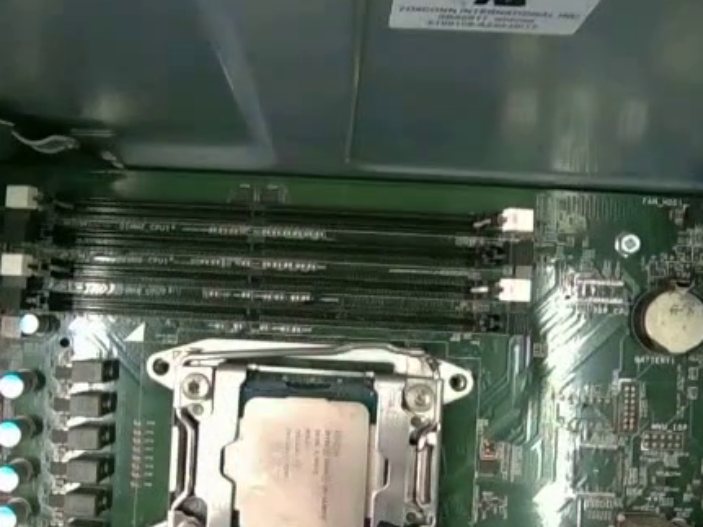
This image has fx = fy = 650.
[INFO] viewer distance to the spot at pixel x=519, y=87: 0.14 metres
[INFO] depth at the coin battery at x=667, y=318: 0.21 metres
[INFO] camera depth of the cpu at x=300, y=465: 0.20 metres
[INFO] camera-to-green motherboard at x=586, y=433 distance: 0.21 metres
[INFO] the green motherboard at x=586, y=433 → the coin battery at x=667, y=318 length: 0.04 metres
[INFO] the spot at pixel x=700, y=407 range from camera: 0.21 metres
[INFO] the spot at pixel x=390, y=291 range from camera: 0.21 metres
